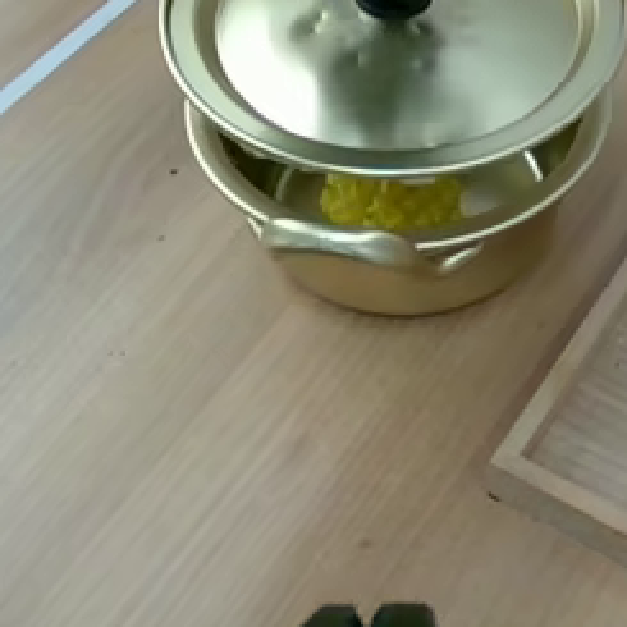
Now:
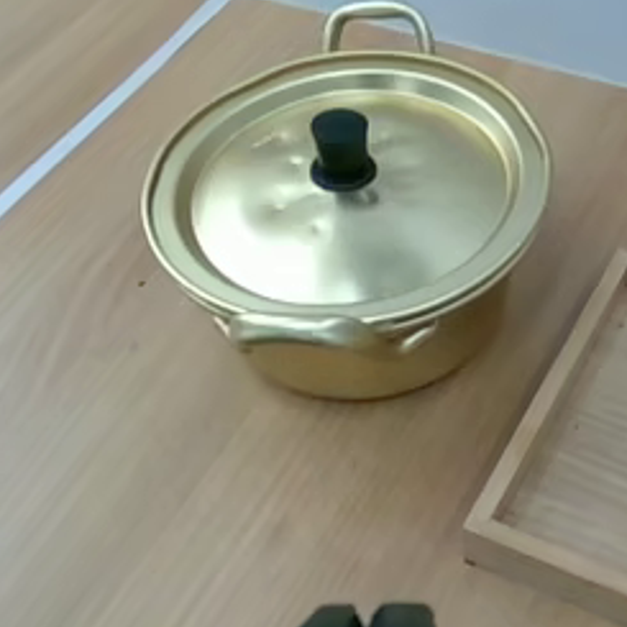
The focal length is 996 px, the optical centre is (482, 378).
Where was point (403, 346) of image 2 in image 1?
[443, 266]
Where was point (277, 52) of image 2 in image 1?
out of view
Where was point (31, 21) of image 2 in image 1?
out of view
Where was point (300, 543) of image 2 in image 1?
[320, 461]
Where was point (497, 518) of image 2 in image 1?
[526, 455]
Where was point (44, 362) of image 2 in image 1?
[70, 246]
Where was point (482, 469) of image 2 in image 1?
[515, 400]
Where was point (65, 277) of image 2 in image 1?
[96, 158]
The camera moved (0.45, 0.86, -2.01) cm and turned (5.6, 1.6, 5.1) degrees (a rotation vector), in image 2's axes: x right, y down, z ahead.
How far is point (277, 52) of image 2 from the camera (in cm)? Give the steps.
Same point in image 1: out of view, so can't triangulate
Depth ≈ 59.7 cm
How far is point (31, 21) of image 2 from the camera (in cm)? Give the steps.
Same point in image 1: out of view, so can't triangulate
Depth ≈ 62.6 cm
